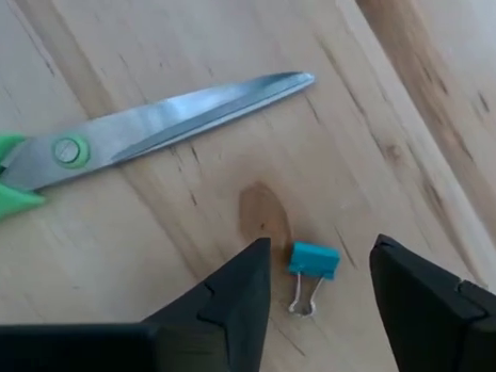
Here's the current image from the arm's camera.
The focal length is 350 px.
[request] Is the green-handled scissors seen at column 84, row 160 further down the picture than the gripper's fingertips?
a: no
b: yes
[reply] a
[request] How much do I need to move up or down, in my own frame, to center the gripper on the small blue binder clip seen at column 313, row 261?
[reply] down: 0.006 metres
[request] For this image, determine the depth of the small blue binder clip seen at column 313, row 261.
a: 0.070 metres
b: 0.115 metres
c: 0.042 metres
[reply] b
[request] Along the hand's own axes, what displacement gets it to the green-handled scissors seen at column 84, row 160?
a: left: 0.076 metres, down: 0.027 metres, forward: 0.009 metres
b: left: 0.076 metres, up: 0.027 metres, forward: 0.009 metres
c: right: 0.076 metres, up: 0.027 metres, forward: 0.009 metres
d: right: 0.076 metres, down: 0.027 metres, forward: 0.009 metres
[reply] b
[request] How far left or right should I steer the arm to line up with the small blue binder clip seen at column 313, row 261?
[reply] left: 0.004 metres
